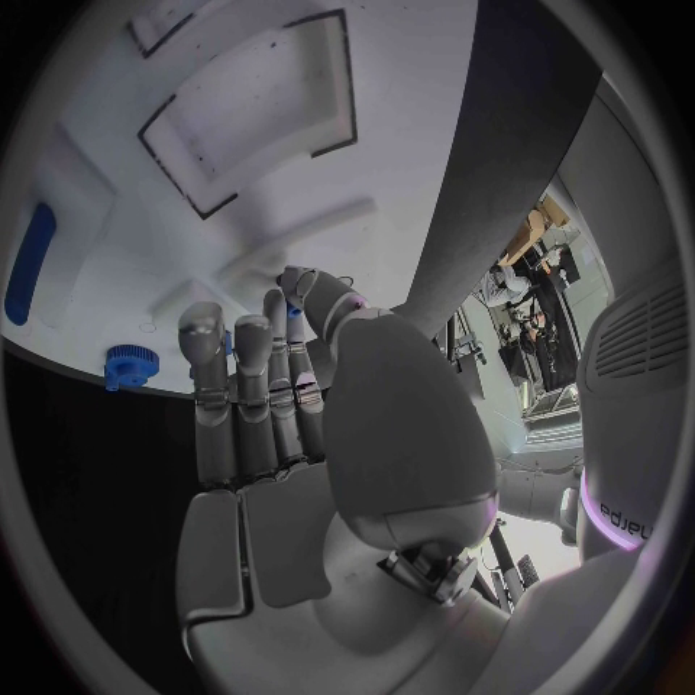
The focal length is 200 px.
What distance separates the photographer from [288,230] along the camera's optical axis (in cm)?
10.5

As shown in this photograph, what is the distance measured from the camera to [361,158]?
82mm

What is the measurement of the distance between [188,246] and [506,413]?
3944 mm

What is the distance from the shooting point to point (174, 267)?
0.090 meters

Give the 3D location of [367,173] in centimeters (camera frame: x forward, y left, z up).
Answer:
(9.0, -1.3, 7.6)

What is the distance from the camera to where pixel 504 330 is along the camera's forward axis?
2587mm

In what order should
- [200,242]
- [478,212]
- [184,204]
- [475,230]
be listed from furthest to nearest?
1. [475,230]
2. [478,212]
3. [200,242]
4. [184,204]

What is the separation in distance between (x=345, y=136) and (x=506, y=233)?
0.246 meters

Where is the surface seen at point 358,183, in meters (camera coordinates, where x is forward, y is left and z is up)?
(0.094, -0.008, 0.073)

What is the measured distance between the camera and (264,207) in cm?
8.8

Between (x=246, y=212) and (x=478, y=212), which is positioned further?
(x=478, y=212)

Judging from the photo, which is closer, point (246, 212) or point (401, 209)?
point (246, 212)

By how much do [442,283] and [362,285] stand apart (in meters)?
0.148

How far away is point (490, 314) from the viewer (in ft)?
8.919

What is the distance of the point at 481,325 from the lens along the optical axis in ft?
9.017

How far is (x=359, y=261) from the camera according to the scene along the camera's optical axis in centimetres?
14.5

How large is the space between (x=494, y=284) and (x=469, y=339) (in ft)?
4.646

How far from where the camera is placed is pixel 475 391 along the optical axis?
4.656 feet

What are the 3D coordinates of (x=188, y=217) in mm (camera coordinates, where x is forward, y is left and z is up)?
(72, 78, 53)

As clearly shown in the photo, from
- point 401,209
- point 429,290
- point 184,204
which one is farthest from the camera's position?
point 429,290

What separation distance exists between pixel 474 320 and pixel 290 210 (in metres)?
3.435

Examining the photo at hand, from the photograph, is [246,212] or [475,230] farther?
[475,230]

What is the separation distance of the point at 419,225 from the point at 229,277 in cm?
14.3
